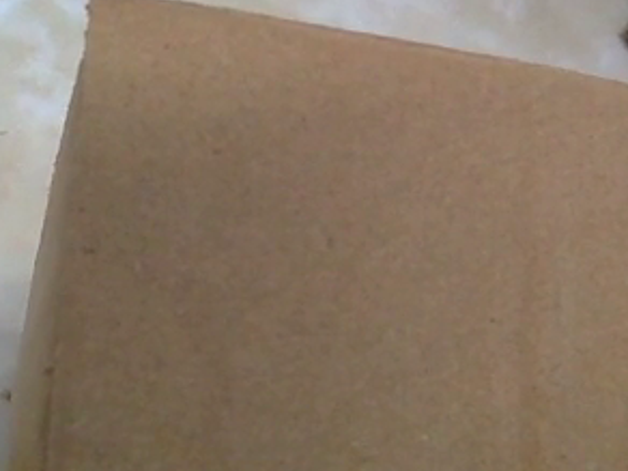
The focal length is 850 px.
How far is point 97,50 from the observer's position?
80mm

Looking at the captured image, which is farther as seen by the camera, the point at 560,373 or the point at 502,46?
the point at 502,46

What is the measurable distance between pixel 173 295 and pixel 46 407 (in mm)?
14

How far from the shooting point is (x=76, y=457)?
2.75 inches

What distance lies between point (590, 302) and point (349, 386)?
0.093 feet

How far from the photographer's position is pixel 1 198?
0.734ft

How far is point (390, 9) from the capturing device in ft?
0.927

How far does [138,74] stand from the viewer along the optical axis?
0.080 metres

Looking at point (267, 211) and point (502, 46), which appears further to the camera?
point (502, 46)

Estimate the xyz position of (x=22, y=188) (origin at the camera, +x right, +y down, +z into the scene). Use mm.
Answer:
(-76, -13, 226)

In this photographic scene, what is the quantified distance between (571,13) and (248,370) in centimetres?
27.3

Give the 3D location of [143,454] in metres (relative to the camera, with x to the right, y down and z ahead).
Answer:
(-0.014, 0.018, 0.071)

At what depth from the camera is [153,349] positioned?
0.075m

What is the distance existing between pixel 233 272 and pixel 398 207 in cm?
1.8

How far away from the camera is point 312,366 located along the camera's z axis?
0.077 m

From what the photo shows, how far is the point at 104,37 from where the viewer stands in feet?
0.266

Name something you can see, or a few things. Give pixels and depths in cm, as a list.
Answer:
- express box (422, 300): 8.2 cm
